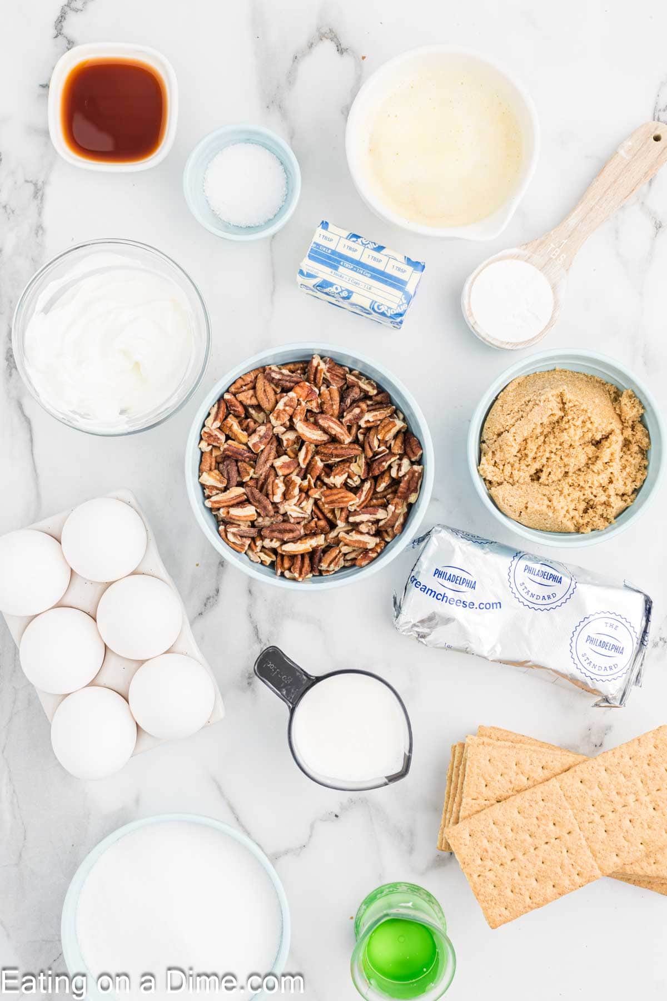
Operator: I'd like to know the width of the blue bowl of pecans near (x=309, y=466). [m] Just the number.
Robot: 0.127
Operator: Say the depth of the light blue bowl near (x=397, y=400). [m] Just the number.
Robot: 0.554
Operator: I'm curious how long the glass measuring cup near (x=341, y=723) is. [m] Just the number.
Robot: 0.099
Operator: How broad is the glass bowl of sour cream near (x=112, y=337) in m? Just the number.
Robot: 0.105
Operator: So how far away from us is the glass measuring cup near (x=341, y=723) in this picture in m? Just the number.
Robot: 0.566
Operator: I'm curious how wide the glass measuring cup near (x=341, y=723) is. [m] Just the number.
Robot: 0.063
